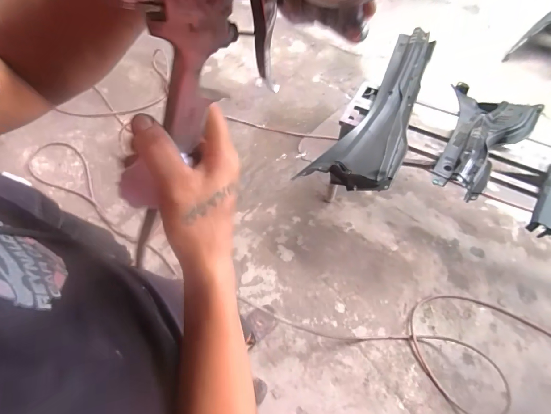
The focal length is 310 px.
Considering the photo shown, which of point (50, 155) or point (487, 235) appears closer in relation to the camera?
point (487, 235)

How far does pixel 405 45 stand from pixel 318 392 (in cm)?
147.4

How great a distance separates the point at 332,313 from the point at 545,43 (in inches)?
80.61

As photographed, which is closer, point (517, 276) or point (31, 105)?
point (31, 105)

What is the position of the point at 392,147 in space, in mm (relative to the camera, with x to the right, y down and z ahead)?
(415, -210, 1093)

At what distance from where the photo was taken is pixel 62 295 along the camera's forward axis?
8.70 inches

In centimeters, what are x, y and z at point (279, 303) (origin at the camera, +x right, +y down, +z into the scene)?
(1.7, 44.2, 140.6)

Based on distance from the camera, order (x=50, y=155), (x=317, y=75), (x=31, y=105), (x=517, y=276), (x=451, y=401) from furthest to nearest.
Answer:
1. (x=317, y=75)
2. (x=50, y=155)
3. (x=517, y=276)
4. (x=451, y=401)
5. (x=31, y=105)

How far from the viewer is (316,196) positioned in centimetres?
165.5

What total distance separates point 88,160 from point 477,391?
217.2cm

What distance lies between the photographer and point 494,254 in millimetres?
1429

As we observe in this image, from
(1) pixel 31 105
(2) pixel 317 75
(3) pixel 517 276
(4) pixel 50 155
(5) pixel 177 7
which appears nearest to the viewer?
(5) pixel 177 7

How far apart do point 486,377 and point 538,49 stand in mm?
1888

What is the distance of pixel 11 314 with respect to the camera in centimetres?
18.2

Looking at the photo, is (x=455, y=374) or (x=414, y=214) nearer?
(x=455, y=374)

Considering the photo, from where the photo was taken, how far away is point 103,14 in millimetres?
245

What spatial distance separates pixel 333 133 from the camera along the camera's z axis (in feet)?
5.785

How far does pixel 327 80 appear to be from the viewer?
78.37 inches

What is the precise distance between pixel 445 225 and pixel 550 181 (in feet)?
1.703

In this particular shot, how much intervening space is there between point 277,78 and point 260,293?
54.16 inches

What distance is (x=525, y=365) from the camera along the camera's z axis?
1208mm

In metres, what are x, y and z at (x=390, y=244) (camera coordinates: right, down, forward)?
(0.553, 0.179, 1.474)

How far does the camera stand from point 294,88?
6.472 ft
